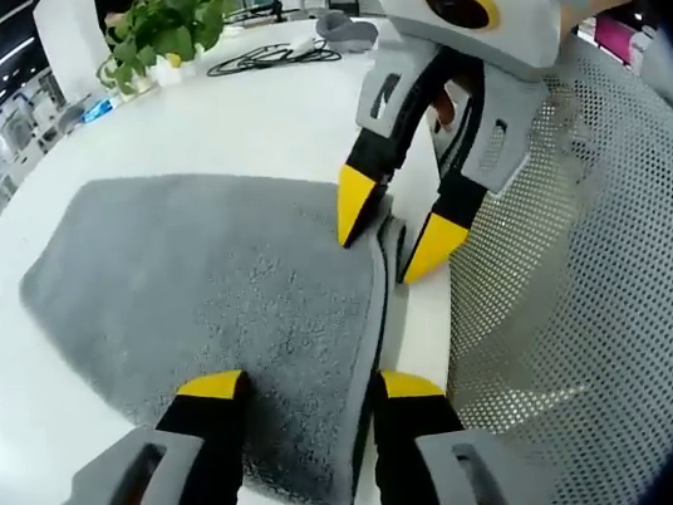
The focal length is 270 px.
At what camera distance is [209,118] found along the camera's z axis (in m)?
0.306

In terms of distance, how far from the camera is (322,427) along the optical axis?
0.097 m

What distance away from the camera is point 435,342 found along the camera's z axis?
13.4 cm

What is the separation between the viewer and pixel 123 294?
0.135 metres

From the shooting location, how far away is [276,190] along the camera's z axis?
0.184 m

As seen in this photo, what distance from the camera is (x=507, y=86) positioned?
0.280ft

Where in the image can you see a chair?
(581, 274)

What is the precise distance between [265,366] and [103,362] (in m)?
0.110

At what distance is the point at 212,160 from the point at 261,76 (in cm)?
28.4

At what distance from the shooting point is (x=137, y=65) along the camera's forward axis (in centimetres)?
38.7

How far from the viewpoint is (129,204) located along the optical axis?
189 mm

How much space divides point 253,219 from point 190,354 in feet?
0.308

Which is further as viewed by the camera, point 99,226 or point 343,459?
point 99,226

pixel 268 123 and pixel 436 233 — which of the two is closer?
pixel 436 233

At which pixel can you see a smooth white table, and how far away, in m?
[242, 111], 0.307 m

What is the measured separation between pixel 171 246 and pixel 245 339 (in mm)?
90

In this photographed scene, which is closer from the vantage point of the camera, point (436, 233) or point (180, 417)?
point (180, 417)

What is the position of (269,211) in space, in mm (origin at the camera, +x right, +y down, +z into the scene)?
(-44, -27, 172)

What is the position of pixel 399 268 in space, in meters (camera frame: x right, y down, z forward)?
(0.039, 0.010, 0.162)
